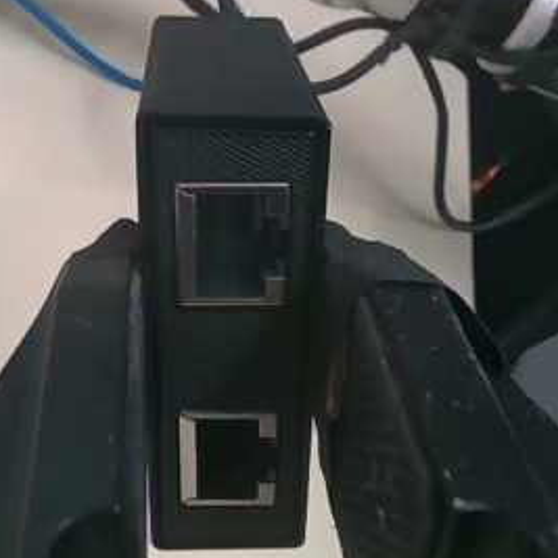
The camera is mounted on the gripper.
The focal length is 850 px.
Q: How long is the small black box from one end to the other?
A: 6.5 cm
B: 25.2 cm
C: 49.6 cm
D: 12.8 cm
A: A: 6.5 cm
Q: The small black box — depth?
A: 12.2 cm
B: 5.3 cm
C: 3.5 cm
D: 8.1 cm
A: D: 8.1 cm
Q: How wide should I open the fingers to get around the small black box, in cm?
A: 1.7 cm
